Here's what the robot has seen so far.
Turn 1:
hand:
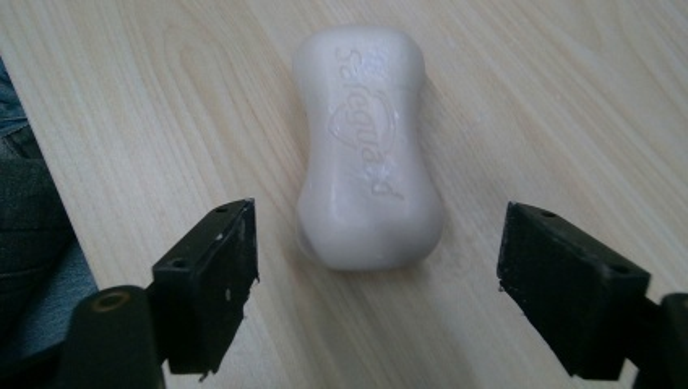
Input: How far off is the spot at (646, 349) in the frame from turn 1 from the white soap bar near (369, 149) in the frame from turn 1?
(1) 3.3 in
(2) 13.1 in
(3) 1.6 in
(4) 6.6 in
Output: 1
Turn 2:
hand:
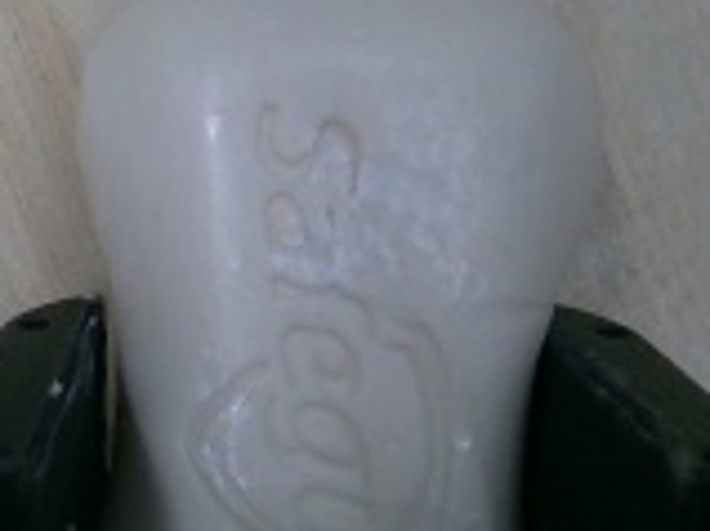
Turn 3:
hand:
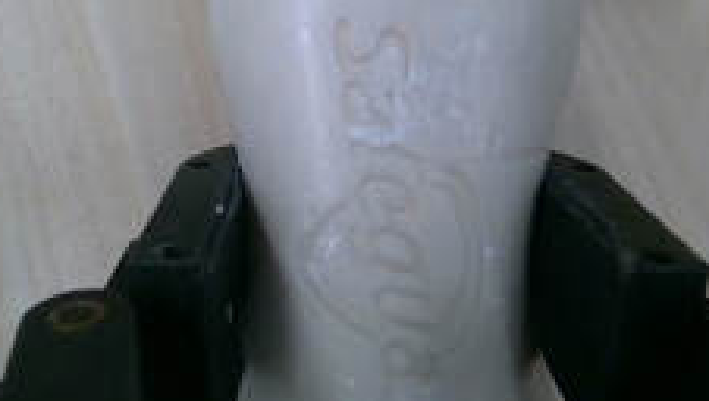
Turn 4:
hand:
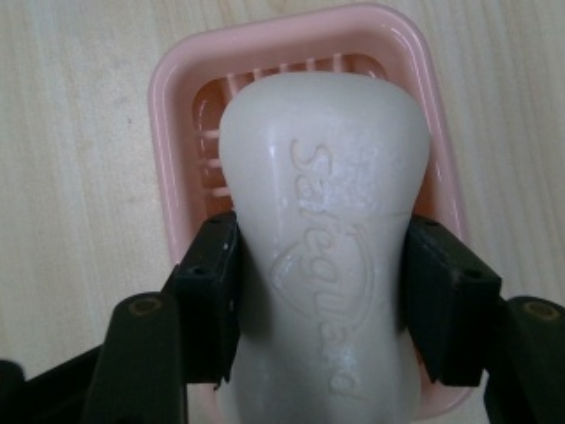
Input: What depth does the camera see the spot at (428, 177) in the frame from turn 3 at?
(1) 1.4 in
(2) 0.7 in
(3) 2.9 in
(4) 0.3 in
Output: 3
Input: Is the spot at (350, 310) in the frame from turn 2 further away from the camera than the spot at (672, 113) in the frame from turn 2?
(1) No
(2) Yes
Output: 1
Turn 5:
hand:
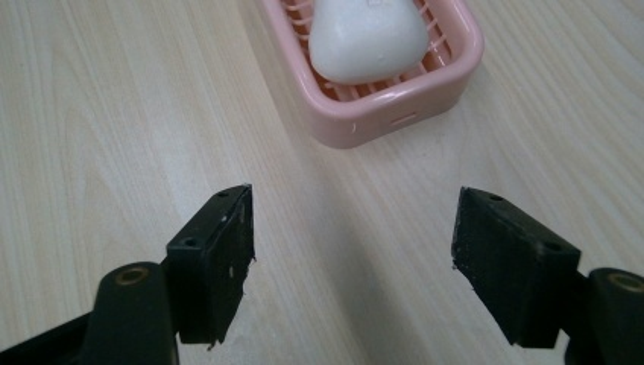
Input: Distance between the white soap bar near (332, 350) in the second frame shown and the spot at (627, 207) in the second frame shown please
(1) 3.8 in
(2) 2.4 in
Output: 2
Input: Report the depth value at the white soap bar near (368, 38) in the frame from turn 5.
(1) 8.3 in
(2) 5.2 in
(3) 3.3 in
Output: 2
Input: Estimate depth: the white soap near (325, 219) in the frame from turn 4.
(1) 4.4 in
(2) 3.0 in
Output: 2
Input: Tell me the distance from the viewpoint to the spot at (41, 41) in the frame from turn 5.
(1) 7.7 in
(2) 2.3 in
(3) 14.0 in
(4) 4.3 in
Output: 1
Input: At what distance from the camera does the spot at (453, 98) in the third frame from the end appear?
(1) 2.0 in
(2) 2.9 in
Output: 2
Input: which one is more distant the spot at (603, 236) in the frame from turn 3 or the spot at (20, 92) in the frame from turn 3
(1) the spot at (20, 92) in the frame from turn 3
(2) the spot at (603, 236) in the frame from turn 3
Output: 1
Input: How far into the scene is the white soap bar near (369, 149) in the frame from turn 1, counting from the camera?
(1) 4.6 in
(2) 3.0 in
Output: 1
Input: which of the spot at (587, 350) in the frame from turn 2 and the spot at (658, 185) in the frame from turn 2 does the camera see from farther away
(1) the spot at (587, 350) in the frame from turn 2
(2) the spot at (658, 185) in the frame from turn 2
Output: 2
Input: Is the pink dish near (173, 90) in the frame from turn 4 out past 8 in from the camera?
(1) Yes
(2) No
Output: 2
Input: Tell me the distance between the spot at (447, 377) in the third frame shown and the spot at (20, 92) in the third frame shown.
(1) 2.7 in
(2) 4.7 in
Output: 2
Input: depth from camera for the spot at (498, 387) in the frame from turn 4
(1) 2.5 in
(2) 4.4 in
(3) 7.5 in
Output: 1
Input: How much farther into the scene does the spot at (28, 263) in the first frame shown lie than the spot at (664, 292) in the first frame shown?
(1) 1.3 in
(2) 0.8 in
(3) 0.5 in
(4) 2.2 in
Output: 4
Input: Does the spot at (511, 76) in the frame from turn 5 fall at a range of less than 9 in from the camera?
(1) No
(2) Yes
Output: 2
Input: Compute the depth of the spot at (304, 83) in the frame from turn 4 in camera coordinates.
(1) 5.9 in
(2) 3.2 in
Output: 2
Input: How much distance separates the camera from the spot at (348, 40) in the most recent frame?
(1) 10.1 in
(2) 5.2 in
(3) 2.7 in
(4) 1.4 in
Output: 2
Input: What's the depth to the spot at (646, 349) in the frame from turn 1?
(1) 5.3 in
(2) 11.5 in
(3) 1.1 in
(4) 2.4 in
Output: 4
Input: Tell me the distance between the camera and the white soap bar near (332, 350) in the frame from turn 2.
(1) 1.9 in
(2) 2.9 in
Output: 2
